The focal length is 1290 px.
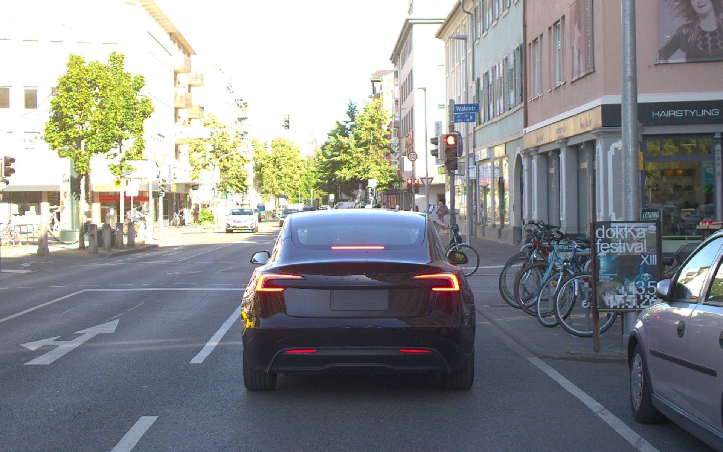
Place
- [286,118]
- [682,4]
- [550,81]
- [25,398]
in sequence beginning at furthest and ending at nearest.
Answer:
1. [286,118]
2. [550,81]
3. [682,4]
4. [25,398]

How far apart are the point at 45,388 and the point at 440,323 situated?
11.3 ft

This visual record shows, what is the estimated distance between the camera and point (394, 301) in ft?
31.3

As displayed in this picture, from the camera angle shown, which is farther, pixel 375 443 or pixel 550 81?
pixel 550 81

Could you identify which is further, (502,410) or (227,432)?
(502,410)

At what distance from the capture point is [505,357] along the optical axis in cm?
1262

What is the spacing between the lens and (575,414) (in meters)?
9.23

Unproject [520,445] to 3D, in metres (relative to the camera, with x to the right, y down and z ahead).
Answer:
(1.02, 1.40, 8.15)

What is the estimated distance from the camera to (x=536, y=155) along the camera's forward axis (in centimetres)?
4346

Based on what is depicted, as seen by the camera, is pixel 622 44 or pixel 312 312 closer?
pixel 312 312

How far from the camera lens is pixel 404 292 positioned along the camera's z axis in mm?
9482

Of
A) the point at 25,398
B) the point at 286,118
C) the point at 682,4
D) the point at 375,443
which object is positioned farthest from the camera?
the point at 286,118

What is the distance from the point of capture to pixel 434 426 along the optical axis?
354 inches

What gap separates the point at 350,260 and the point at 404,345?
74 centimetres

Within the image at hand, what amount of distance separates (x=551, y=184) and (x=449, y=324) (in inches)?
1268

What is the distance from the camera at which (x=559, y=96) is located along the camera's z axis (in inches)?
1544

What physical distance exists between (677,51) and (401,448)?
963 inches

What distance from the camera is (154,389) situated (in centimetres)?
1054

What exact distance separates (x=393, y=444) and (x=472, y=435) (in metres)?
0.63

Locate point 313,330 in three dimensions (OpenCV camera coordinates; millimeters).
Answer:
(-333, 802, 9500)

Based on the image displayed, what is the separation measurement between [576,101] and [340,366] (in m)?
28.2

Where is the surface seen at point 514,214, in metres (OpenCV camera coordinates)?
(6.36, -0.28, 52.69)

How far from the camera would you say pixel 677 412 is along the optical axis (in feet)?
26.2
